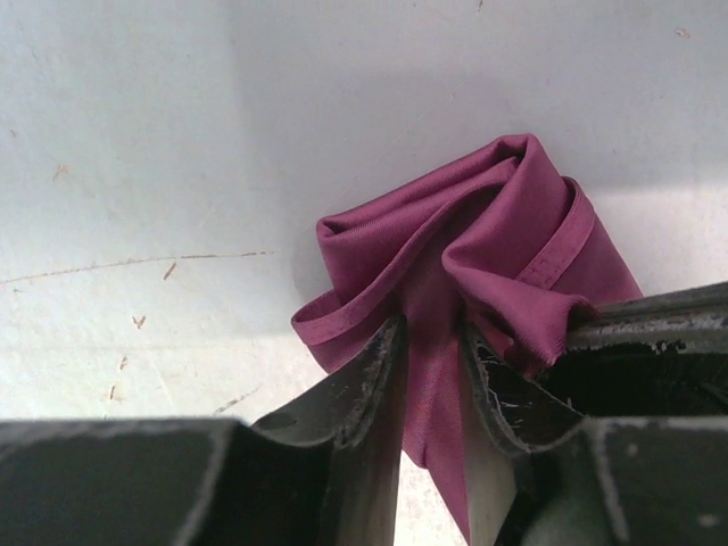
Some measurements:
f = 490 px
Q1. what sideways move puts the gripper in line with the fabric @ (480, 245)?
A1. right: 1.3 cm

